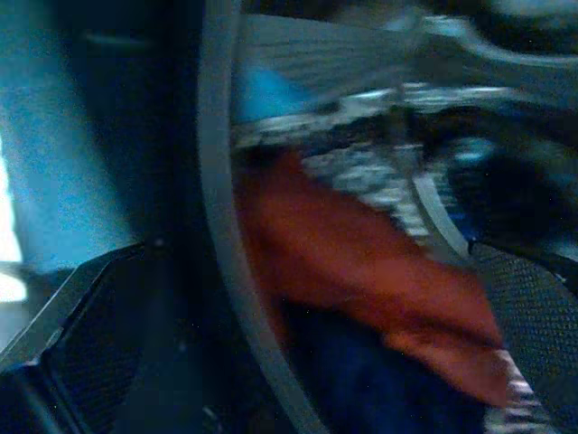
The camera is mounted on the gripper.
Along the viewing direction, how far away is the spot at pixel (548,360) in centimeters? Answer in JSON. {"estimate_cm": 7.7}
How much extra distance from the camera does the spot at pixel (188,169) have compared with the spot at pixel (80,365) in centimeters? Answer in JSON. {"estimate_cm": 8.2}
Work out how far the spot at pixel (77,179) is from the spot at pixel (489,272). Answer in centimeters. Answer in JSON. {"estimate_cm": 13.3}
Need depth of the spot at pixel (489,272) from the camera. Answer in centimeters. Answer in JSON. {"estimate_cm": 9.8}
For the spot at pixel (77,179) and the spot at pixel (144,311), whose distance to the camera is larger? Answer in JSON. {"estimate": "spot at pixel (77,179)"}
Measure the straight-line distance from the spot at pixel (548,360) to the spot at pixel (188,169). Answer in centimeters. Answer in JSON. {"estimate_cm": 13.0}
